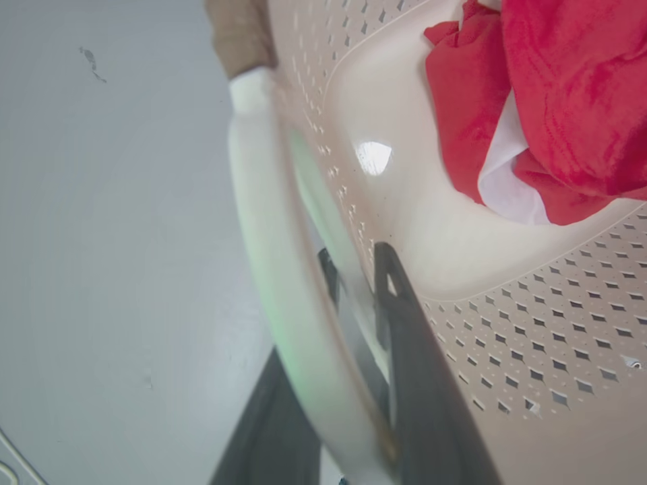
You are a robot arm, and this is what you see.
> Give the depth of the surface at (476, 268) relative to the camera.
0.267 meters
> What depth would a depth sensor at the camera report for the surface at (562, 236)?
0.248 meters
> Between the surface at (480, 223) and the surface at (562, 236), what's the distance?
0.070 meters
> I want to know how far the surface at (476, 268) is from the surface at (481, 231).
0.033 meters
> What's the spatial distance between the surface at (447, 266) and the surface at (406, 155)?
0.098 meters
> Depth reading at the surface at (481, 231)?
0.256 meters
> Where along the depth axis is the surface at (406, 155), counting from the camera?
0.238 meters
